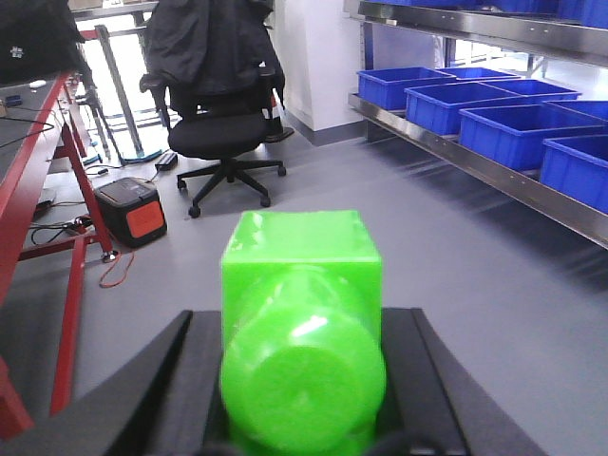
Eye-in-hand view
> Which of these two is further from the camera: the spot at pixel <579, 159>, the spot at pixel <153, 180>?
spot at pixel <153, 180>
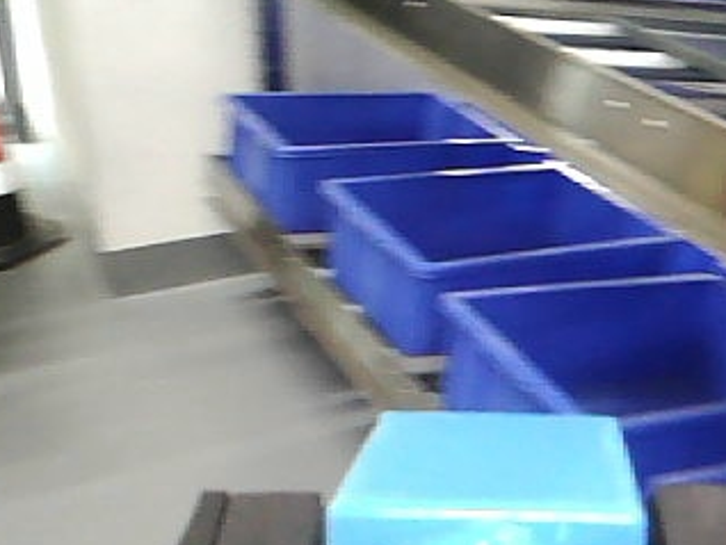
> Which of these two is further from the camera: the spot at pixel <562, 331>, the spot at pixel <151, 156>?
spot at pixel <151, 156>
